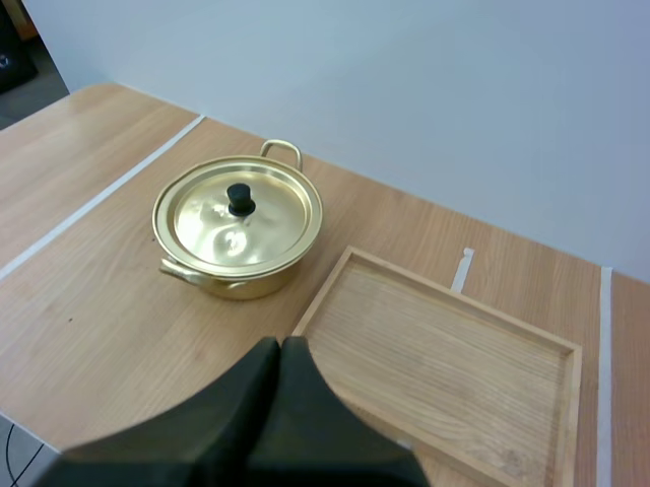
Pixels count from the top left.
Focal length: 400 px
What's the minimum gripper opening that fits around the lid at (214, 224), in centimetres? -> The physical width of the lid at (214, 224) comes out to 16.5 centimetres.
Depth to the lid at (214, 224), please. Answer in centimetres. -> Relative to the camera, the lid at (214, 224) sits at a depth of 38.6 centimetres.
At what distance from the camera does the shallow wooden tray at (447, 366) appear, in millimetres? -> The shallow wooden tray at (447, 366) appears at a camera distance of 379 millimetres.
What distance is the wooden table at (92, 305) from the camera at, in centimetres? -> The wooden table at (92, 305) has a depth from the camera of 39.9 centimetres.
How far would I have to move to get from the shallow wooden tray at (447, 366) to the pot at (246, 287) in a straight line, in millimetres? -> A straight line from the shallow wooden tray at (447, 366) to the pot at (246, 287) would be 209 millimetres long.
